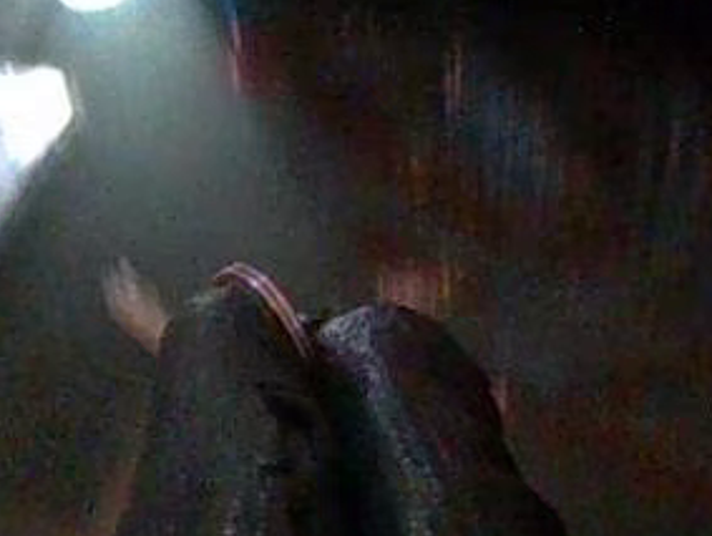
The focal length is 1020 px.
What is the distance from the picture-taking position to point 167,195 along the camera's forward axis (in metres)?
0.228

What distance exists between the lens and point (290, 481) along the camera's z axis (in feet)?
0.210

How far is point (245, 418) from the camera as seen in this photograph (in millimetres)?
68

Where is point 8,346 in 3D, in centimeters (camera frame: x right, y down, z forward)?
(-7.4, 1.7, 21.1)

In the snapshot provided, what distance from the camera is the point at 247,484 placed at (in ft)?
0.204

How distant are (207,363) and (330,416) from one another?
0.010m

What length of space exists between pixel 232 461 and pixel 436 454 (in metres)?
0.014

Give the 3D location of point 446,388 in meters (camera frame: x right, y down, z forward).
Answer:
(0.007, 0.009, 0.078)

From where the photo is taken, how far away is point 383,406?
75mm

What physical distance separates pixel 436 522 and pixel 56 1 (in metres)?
0.237

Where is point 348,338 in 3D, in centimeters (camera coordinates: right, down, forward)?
(-0.1, 0.6, 8.6)

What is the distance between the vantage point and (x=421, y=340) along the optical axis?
3.36 inches

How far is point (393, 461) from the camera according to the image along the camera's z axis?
7.0 centimetres

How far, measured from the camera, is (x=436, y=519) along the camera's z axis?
0.065 metres

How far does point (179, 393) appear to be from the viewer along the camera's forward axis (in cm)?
7.5
